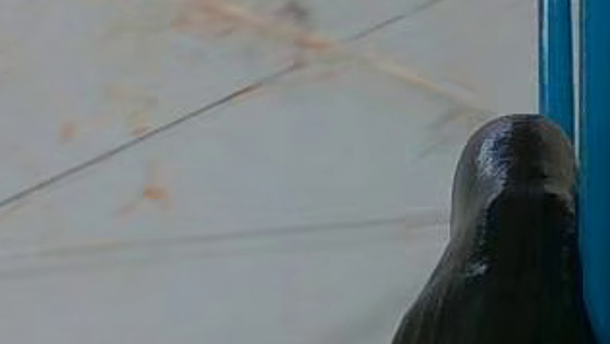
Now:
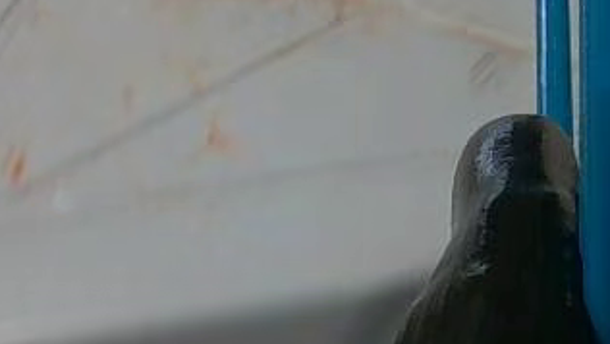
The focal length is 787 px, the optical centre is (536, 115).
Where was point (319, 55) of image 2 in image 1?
[273, 102]
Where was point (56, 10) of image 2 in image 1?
[4, 33]
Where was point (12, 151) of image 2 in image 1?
out of view
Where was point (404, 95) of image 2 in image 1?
[356, 154]
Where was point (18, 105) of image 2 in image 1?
out of view
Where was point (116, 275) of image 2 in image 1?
[22, 342]
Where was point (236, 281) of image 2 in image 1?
out of view
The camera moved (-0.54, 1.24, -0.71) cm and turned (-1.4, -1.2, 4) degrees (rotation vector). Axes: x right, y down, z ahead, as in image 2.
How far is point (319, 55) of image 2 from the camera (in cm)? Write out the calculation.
In image 1: (273, 102)
Lens distortion: small
With the camera's turn undone = (273, 102) rotated by (1.4, 1.2, -4) degrees = (290, 101)
Disparity in y = 101 − 55 = 46 px
Pixels from centre = 101 − 115 = -14 px
Depth = (focal length × move down − pixels from centre × move ahead) ÷ disparity = (787 × 1.24 − (-14) × (-0.71)) ÷ 46 = (975.88 − 9.94) ÷ 46 = 965.94 ÷ 46 = 21.0 cm
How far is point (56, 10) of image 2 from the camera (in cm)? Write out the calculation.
In image 1: (4, 33)
Lens distortion: small
With the camera's turn undone = (4, 33) rotated by (1.4, 1.2, -4) degrees = (22, 51)
Disparity in y = 51 − 10 = 41 px
Pixels from centre = 51 − 115 = -64 px
Depth = (focal length × move down − pixels from centre × move ahead) ÷ disparity = (787 × 1.24 − (-64) × (-0.71)) ÷ 41 = (975.88 − 45.44) ÷ 41 = 930.44 ÷ 41 = 22.7 cm
